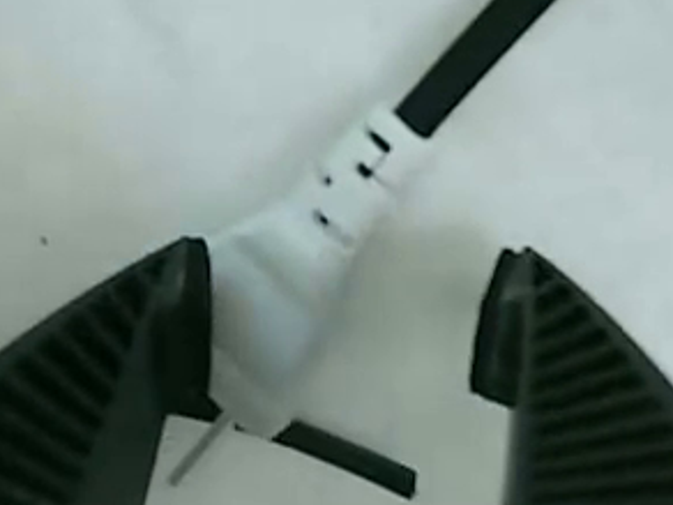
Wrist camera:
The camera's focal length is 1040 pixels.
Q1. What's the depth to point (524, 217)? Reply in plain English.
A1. Roughly 0.134 m from the viewpoint.

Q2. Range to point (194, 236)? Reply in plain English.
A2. Roughly 0.137 m from the viewpoint.

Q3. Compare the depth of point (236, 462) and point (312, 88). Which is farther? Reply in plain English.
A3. Point (236, 462), by depth.

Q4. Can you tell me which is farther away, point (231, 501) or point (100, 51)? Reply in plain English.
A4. It's point (231, 501).

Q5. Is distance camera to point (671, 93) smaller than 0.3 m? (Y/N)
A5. Y.

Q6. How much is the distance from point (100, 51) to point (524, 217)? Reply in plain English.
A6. Close to 0.058 m.

